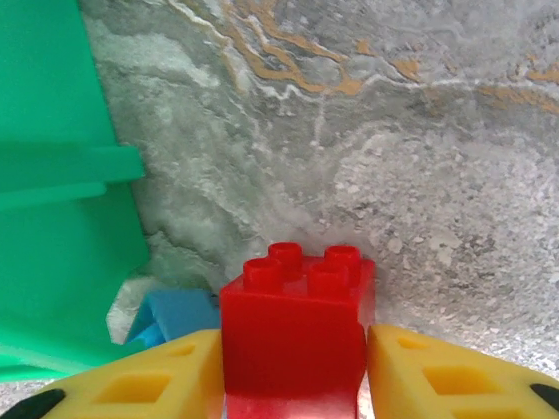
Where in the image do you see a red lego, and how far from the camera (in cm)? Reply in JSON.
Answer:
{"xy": [295, 323], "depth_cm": 8.5}

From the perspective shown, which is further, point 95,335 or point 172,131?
point 172,131

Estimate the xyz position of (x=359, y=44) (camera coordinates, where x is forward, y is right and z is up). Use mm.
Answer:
(100, 21, 43)

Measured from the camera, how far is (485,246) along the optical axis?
9.7 cm

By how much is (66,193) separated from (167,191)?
0.037 meters

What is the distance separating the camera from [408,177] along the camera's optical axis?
3.99 inches

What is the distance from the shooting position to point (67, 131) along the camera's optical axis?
0.108 meters

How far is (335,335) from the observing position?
0.272ft

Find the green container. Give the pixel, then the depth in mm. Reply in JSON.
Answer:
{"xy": [31, 158], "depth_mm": 90}

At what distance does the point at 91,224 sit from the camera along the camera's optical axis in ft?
0.354

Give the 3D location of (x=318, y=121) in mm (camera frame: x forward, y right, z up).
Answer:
(108, 11, 25)

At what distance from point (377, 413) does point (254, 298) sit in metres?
0.036

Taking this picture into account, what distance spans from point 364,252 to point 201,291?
0.179 ft

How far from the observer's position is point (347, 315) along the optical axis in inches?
3.22

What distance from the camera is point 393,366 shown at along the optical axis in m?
0.072

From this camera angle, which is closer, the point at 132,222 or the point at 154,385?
the point at 154,385

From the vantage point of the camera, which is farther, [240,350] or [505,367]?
[240,350]

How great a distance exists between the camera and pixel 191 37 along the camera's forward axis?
118mm

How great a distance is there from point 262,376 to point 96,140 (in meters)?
0.084
